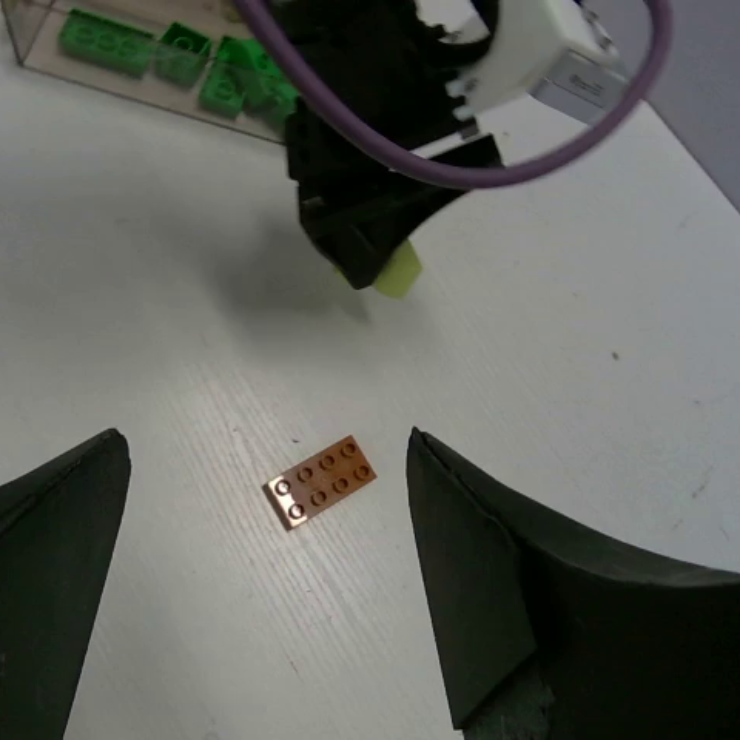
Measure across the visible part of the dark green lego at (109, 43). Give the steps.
Real span: about 6.8 cm
Edge pixels: (61, 28), (149, 57)
Span in the image = sqrt((149 - 61)^2 + (57 - 28)^2) = 93 px
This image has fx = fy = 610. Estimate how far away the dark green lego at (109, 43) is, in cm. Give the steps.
Depth = focal length * real span / span in the image = 610 * 6.8 / 93 = 44.6 cm
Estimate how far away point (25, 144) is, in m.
0.414
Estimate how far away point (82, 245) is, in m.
0.397
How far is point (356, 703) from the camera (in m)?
0.337
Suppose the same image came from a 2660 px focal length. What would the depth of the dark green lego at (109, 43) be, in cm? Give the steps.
Depth = focal length * real span / span in the image = 2660 * 6.8 / 93 = 194.5 cm
